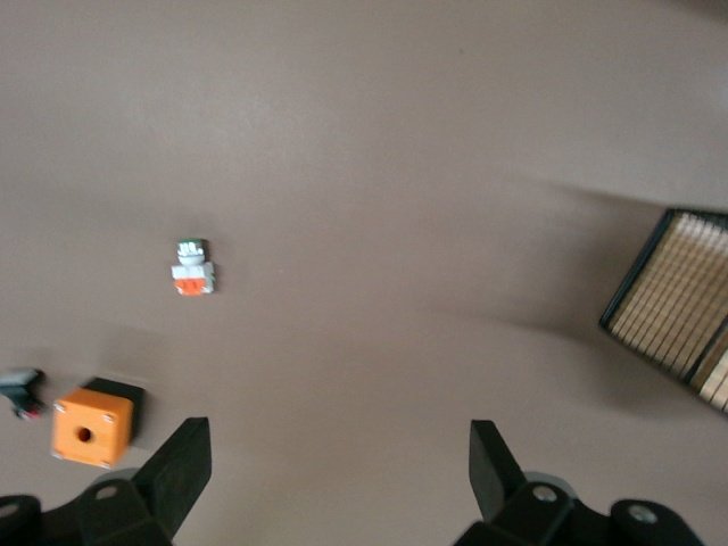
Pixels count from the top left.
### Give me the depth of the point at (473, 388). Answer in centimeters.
Roughly 55.1cm.

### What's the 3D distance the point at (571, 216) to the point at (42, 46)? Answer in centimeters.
roughly 61.4cm

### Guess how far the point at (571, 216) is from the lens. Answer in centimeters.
Around 49.8cm.

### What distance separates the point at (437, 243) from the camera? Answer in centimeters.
Roughly 51.1cm from the viewpoint.

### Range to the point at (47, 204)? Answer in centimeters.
The depth is 51.9cm.

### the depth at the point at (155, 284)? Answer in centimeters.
53.7cm.

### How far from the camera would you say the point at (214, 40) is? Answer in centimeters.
It's roughly 46.9cm from the lens.

